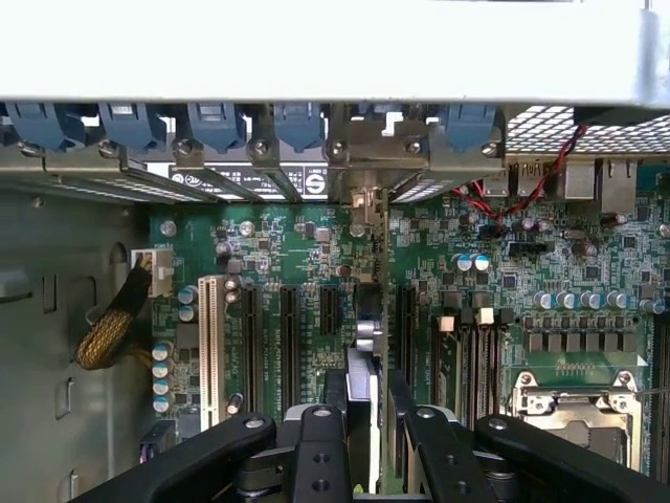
Comparing the gpu located at (362, 389) and pixel (218, 89), the more distant object is the gpu located at (362, 389).
Along the camera's viewing axis, pixel (627, 233) is 22.2 cm out.
Pixel (30, 135) sits 9.9 cm from the camera.
As far as I can tell, pixel (490, 17) is 6.8 cm from the camera.
Between pixel (70, 237) and pixel (593, 316), the one lying at greater depth is pixel (593, 316).
The z-distance from the camera to pixel (260, 227) is 21.6 cm.
